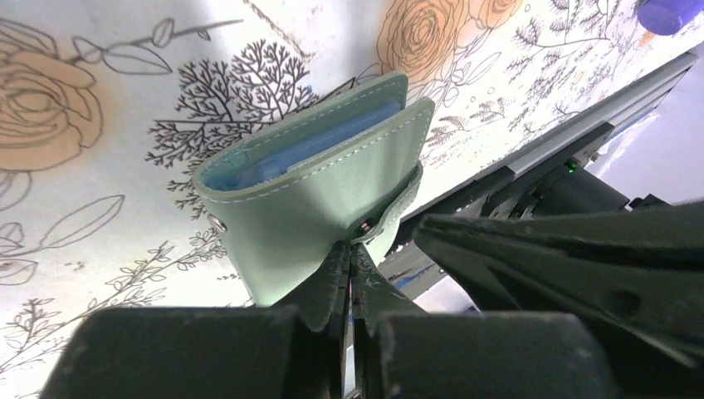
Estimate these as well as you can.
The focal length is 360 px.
<question>What's the straight-line gap from fingertip to the green card holder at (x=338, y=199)? Measure in m. Format: JSON</question>
<answer>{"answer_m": 0.039}</answer>
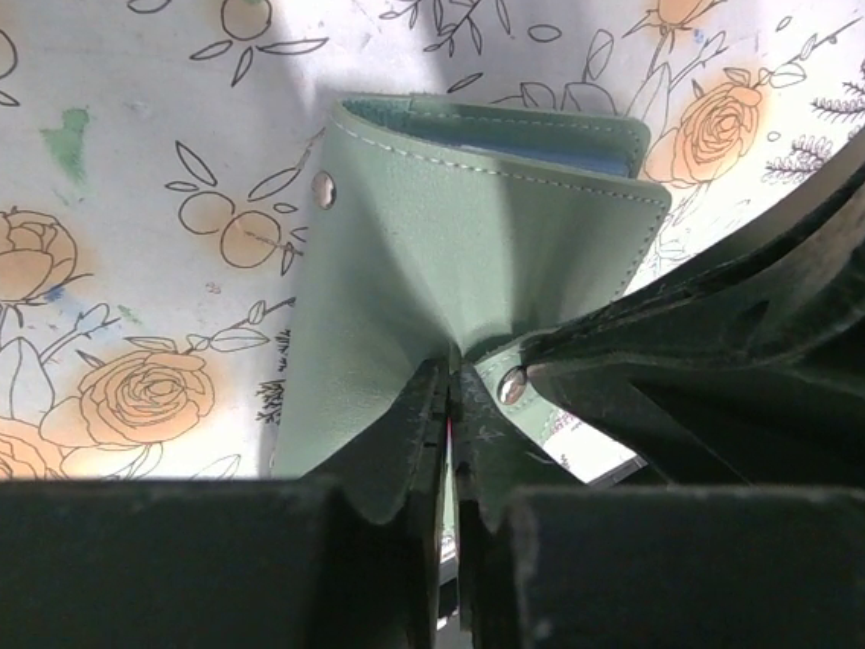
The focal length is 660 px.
<question>What's the straight-line gap from fingertip to the green card holder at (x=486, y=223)? Measure in m. Format: JSON</question>
<answer>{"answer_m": 0.038}</answer>
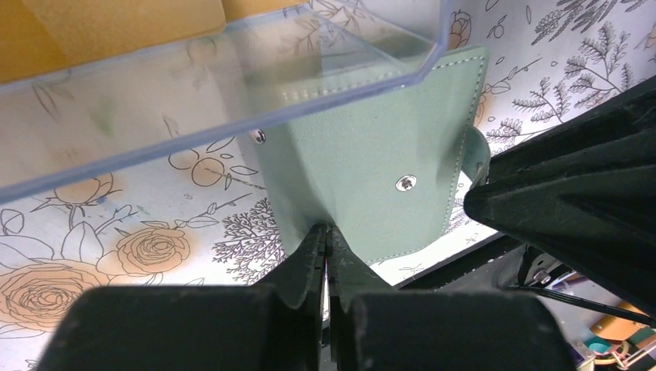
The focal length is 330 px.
<question>What's the straight-line gap from fingertip to the green card holder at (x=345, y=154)? Measure in m. Format: JSON</question>
<answer>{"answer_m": 0.042}</answer>
